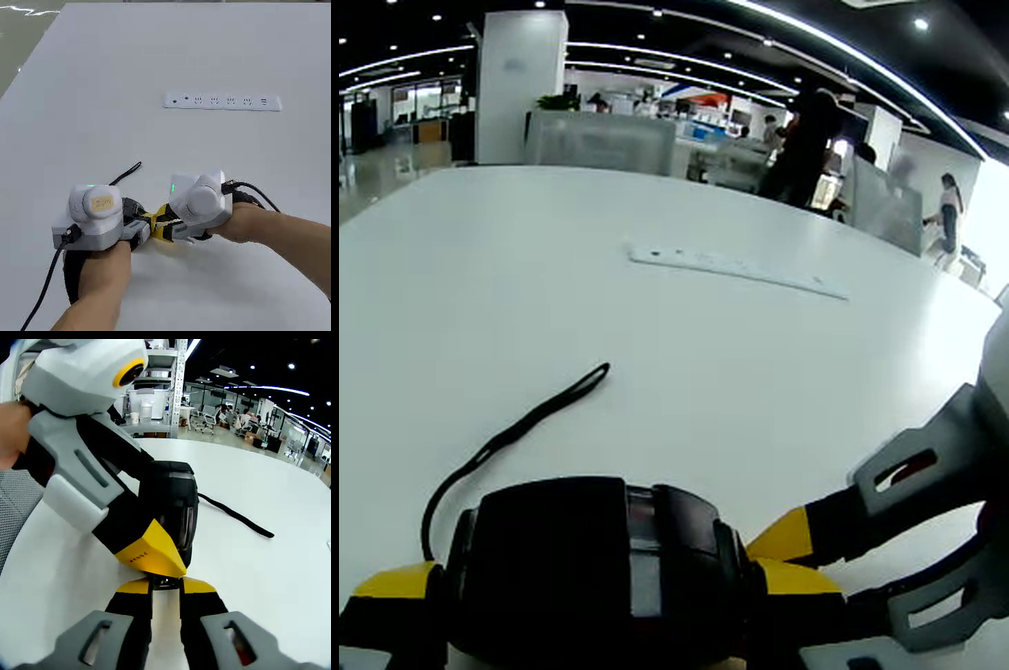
Tell me if the tape measure located at (581, 543) is farther away than the surface at (674, 242). Return JSON. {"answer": false}
Tell me how far into the scene the surface at (876, 115) sits, measured from the camera. Report lengths in mm. Return JSON. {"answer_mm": 4361}
What's the distance from my viewpoint to the surface at (872, 309) (mm)? Return JSON. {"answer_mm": 460}
Tell which is farther away: the surface at (787, 287) or the surface at (676, 432). Return JSON. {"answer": "surface at (787, 287)"}
What depth would a depth sensor at the camera report for the surface at (897, 318) (mm)? Return JSON. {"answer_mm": 466}
Compute the norm of the vector from the tape measure located at (581, 543) to the surface at (876, 115). Report lengths in mm. Return JSON. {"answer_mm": 6352}
camera to the surface at (748, 274) distance pls
Report lengths in mm. Return JSON. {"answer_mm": 431}
Estimate the true distance between the surface at (674, 242) and the surface at (676, 432). Report lengths in mm. Return JSON. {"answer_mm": 310}
